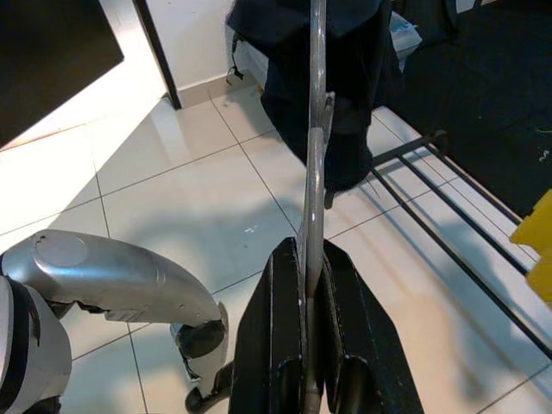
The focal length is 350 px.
range to the point at (52, 394) ... 261 millimeters
the point at (525, 366) depth from viewpoint ... 789 millimeters
the point at (101, 204) distance from viewpoint ... 1254 millimeters
closest between the point at (287, 248) and the point at (389, 265) ... the point at (287, 248)
true distance the point at (287, 248) to the point at (101, 204) ... 1323 millimeters
depth to the point at (40, 217) ... 1228 millimeters
